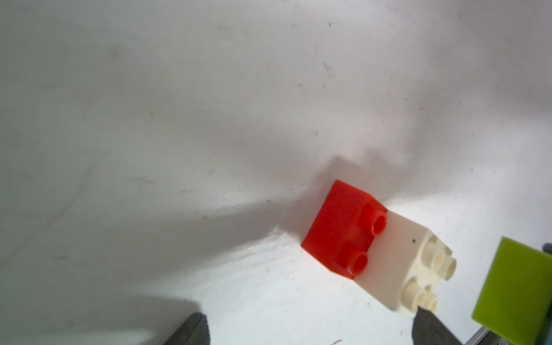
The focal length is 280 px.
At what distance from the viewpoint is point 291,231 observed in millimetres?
111

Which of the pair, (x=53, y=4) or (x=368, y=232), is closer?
(x=53, y=4)

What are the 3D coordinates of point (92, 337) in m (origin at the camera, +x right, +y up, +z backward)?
(-0.049, -0.042, -0.084)

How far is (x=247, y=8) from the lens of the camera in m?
0.078

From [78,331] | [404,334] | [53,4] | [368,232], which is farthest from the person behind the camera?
[404,334]

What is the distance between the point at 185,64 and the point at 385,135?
0.088 metres

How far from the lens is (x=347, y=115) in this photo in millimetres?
107

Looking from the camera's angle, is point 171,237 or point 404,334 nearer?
point 171,237

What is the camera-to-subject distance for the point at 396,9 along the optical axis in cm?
10.5

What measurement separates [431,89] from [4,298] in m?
0.167

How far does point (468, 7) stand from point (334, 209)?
4.92 inches

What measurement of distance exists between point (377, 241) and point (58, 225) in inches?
3.91

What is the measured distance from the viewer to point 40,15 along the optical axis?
6.1cm

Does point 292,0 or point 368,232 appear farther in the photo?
point 368,232

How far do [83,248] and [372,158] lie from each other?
105 mm

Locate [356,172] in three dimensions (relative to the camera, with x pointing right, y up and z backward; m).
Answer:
(0.036, 0.000, -0.119)

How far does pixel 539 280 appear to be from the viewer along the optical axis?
0.271 ft

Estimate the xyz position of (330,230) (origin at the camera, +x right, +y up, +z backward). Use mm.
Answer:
(23, -22, -110)

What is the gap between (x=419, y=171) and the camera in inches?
5.71

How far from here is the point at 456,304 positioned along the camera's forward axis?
0.239m

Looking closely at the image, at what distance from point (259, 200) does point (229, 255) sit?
2.1cm

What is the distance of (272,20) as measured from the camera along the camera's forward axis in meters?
0.082

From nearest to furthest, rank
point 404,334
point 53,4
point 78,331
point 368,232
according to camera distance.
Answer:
point 53,4
point 78,331
point 368,232
point 404,334
